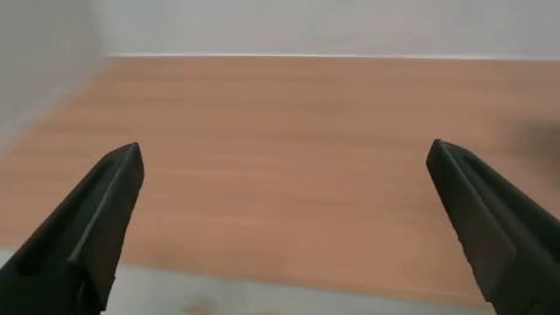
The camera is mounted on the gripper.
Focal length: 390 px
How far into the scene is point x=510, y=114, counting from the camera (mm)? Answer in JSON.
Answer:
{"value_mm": 676}
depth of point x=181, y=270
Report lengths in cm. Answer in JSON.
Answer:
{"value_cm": 37.6}
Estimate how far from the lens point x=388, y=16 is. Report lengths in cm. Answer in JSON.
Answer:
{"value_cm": 82.0}
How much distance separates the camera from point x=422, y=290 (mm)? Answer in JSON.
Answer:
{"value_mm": 370}
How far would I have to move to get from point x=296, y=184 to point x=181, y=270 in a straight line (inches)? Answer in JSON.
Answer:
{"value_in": 7.3}
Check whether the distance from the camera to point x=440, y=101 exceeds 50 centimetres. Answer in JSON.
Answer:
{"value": true}
